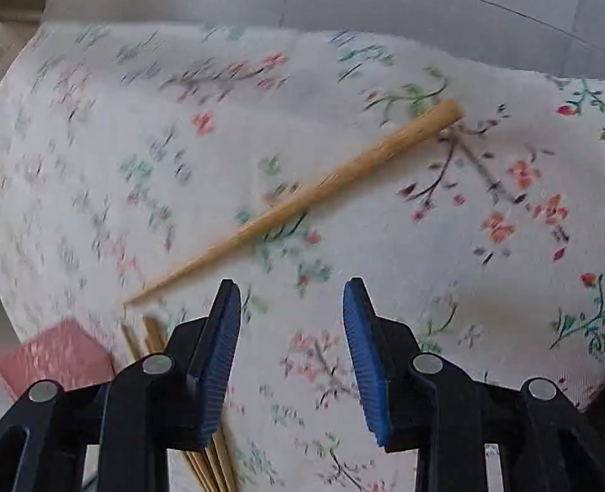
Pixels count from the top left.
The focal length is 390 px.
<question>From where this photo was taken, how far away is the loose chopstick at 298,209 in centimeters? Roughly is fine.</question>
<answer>17 cm.</answer>
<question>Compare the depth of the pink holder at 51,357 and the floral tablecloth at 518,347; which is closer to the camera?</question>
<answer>The floral tablecloth.</answer>
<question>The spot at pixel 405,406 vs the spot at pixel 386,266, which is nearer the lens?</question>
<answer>The spot at pixel 405,406.</answer>
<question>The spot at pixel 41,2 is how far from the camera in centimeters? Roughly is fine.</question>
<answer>59 cm.</answer>
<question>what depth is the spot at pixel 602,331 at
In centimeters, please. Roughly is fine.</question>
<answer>12 cm.</answer>
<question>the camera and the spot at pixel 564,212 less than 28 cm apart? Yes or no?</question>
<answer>Yes.</answer>
